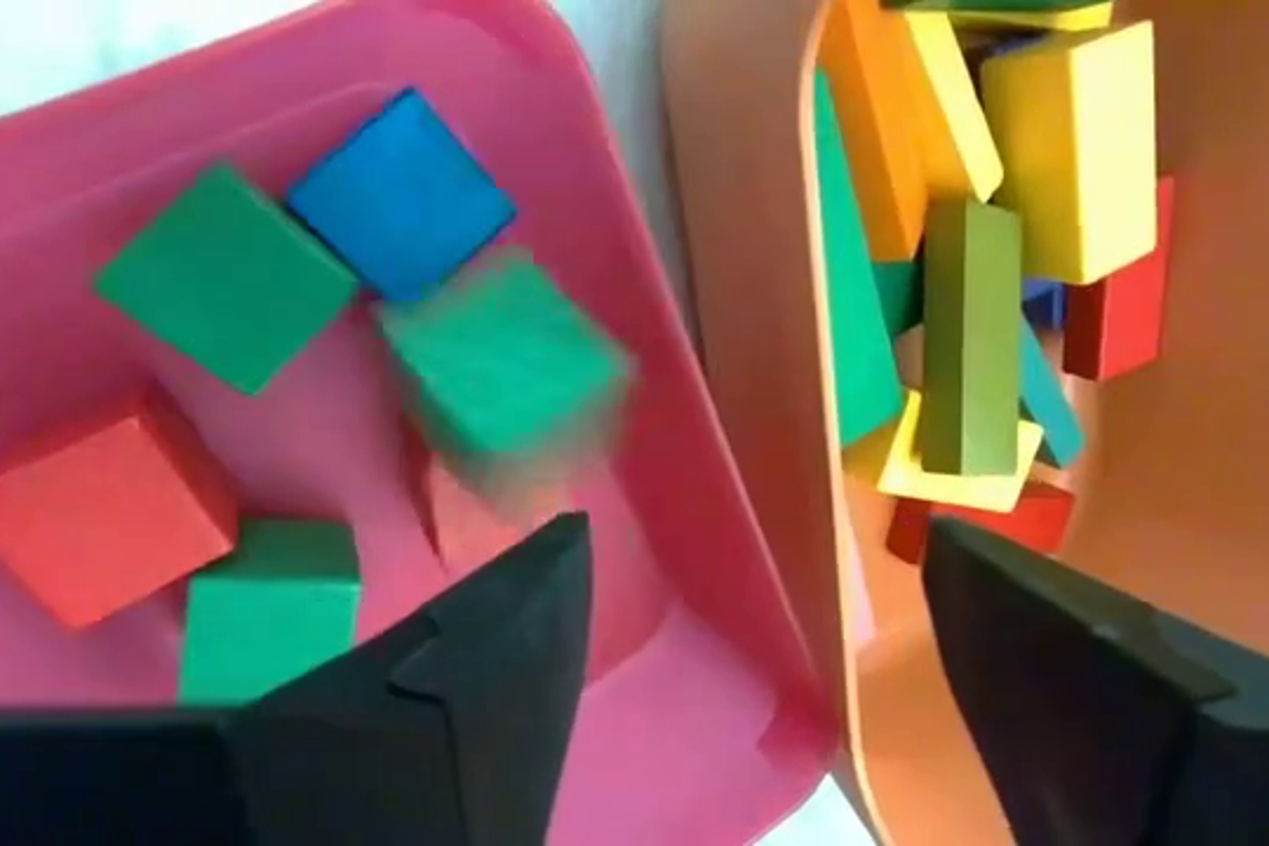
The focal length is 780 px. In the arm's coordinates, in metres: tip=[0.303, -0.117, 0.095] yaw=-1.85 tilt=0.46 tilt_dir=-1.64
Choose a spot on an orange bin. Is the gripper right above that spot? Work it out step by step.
Orange bin: pixel (1249, 471)
Where the gripper would land: (594, 437)
Error right in the picture ≈ 0.213 m
Error up in the picture ≈ -0.032 m
Picture right, in the arm's axes = (cos(yaw), sin(yaw)) = (cos(-1.85), sin(-1.85)) = (-0.276, -0.961)
Picture up, in the arm's axes = (-sin(yaw), cos(yaw)) = (0.961, -0.276)
Move = error right · picture right + error up · picture up = 0.213 · (-0.276, -0.961) + (-0.032) · (0.961, -0.276) = (-0.090, -0.196) m
New position = tip + move = (0.303, -0.117) + (-0.090, -0.196) = (0.213, -0.313) m
Distance to move = √((-0.090)² + (-0.196)²) = 0.216 m
Lined up (within 0.02 m)? 0.216 ≥ 0.02, so no
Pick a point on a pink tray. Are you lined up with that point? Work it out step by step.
Pink tray: pixel (635, 447)
Where the gripper would land: (594, 437)
Error right in the picture ≈ 0.016 m
Error up in the picture ≈ -0.010 m
Picture right, in the arm's axes = (cos(yaw), sin(yaw)) = (cos(-1.85), sin(-1.85)) = (-0.276, -0.961)
Picture up, in the arm's axes = (-sin(yaw), cos(yaw)) = (0.961, -0.276)
Move = error right · picture right + error up · picture up = 0.016 · (-0.276, -0.961) + (-0.010) · (0.961, -0.276) = (-0.014, -0.013) m
New position = tip + move = (0.303, -0.117) + (-0.014, -0.013) = (0.289, -0.130) m
Distance to move = √((-0.014)² + (-0.013)²) = 0.019 m
Lined up (within 0.02 m)? 0.019 < 0.02, so yes
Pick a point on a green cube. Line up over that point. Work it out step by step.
Green cube: pixel (508, 365)
Where the gripper would land: (594, 437)
Error right in the picture ≈ -0.023 m
Error up in the picture ≈ 0.021 m
Picture right, in the arm's axes = (cos(yaw), sin(yaw)) = (cos(-1.85), sin(-1.85)) = (-0.276, -0.961)
Picture up, in the arm's axes = (-sin(yaw), cos(yaw)) = (0.961, -0.276)
Move = error right · picture right + error up · picture up = -0.023 · (-0.276, -0.961) + 0.021 · (0.961, -0.276) = (0.027, 0.016) m
New position = tip + move = (0.303, -0.117) + (0.027, 0.016) = (0.330, -0.101) m
Distance to move = √(0.027² + 0.016²) = 0.031 m
Lined up before the move (within 0.02 m)? 0.031 ≥ 0.02, so no
